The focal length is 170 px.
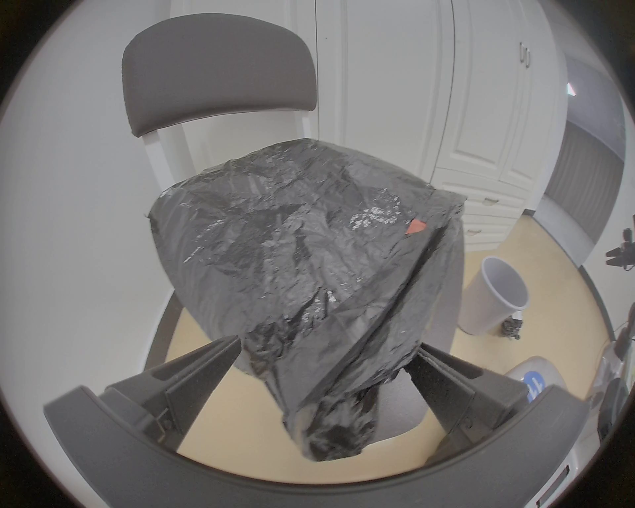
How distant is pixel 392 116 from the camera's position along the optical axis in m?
0.380

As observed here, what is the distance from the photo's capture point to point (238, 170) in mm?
226

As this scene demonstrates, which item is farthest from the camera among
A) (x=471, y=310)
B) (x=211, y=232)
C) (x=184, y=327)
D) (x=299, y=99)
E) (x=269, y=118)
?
(x=184, y=327)

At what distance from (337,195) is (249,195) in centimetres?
11.2

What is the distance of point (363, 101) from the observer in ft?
1.165

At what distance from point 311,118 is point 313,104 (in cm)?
5.6

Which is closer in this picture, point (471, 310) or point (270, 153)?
point (270, 153)

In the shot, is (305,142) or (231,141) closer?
(305,142)

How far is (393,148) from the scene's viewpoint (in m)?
0.447

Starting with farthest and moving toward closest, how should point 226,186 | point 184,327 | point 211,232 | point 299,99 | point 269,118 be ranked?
point 184,327, point 269,118, point 299,99, point 226,186, point 211,232

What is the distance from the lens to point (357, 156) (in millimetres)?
287

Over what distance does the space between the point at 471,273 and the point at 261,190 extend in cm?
102.1

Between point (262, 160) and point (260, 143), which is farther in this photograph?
point (260, 143)

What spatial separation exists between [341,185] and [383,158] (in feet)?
1.170

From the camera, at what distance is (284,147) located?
0.279 m

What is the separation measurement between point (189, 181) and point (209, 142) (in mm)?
333

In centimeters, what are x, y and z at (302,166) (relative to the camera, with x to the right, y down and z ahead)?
(-2.4, -13.9, 25.1)

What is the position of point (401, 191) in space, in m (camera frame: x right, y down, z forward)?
(0.130, -0.097, 0.241)

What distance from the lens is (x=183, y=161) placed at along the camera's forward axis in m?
0.414

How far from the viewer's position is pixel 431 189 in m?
0.263

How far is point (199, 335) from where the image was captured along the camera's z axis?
538 millimetres

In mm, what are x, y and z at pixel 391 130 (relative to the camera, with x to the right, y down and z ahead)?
(215, -362, 410)

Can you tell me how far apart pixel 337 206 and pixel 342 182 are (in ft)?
0.191
